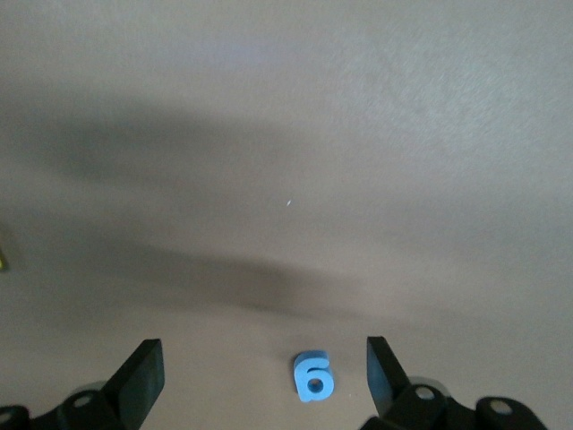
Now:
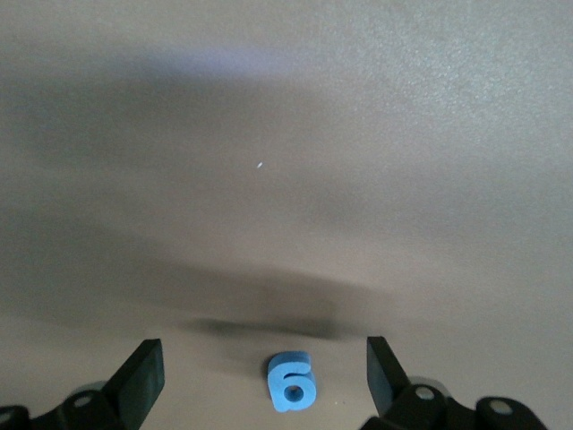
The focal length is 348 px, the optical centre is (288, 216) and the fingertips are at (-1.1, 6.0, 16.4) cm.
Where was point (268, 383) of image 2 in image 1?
[294, 378]
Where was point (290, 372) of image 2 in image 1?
[312, 366]
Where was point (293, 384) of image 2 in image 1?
[315, 377]
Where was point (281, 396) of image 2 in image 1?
[305, 388]
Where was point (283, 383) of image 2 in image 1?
[306, 377]
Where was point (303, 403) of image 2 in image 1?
[323, 394]
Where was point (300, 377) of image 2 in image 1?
[320, 371]
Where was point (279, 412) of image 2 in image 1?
[303, 402]
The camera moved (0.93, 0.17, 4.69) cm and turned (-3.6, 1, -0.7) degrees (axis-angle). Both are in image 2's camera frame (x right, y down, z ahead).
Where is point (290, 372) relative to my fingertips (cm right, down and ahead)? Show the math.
Match in image 1: (312, 366)
Lens distortion: small
With the camera's turn undone = (312, 366) rotated by (3.6, -1, 0.7) degrees = (304, 341)
Parallax in y = 341 - 372 = -31 px
Pixels from centre = 341 - 216 = 125 px
Depth = (focal length × move down - pixels from centre × move ahead) / parallax = (348 × 0.17 - 125 × 4.69) / (-31) = (59.16 - 586.25) / (-31) = -527.09 / (-31) = 17.0 cm
Right of the camera = (x - centre x) × depth / focal length = (290 - 288) × 17.0 / 348 = 0.1 cm
Down from the camera = (y - centre y) × depth / focal length = (372 - 216) × 17.0 / 348 = 7.6 cm
Offset = (right, down, depth) - fingertips = (0.1, 7.6, 17.0) - (-1.1, 6.0, 16.4) = (1.2, 1.6, 0.6) cm
Is that point where the fingertips would close? maybe
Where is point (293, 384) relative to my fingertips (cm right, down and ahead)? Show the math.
Match in image 1: (315, 377)
Lens distortion: small
With the camera's turn undone = (315, 377) rotated by (3.6, -1, 0.7) degrees = (306, 351)
Parallax in y = 351 - 384 = -33 px
Pixels from centre = 351 - 216 = 135 px
Depth = (focal length × move down - pixels from centre × move ahead) / parallax = (348 × 0.17 - 135 × 4.69) / (-33) = (59.16 - 633.15) / (-33) = -573.99 / (-33) = 17.4 cm
Right of the camera = (x - centre x) × depth / focal length = (293 - 288) × 17.4 / 348 = 0.2 cm
Down from the camera = (y - centre y) × depth / focal length = (384 - 216) × 17.4 / 348 = 8.4 cm
Offset = (right, down, depth) - fingertips = (0.2, 8.4, 17.4) - (-1.1, 6.0, 16.4) = (1.3, 2.4, 1.0) cm
Is that point where the fingertips would close? no
